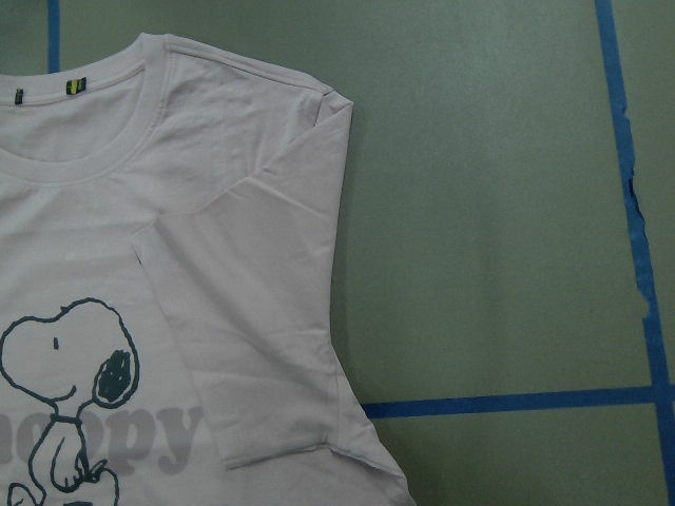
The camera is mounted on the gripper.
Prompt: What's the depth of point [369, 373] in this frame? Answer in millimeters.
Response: About 317 mm.

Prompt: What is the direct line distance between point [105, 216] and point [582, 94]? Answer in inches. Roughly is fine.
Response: About 13 in apart.

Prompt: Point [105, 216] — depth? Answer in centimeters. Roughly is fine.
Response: 36 cm or so.

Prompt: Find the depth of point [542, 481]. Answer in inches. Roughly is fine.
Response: Roughly 12 in from the viewpoint.

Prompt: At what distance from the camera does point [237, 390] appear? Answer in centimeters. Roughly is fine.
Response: It's about 33 cm away.

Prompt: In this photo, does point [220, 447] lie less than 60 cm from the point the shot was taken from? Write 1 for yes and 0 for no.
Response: 1

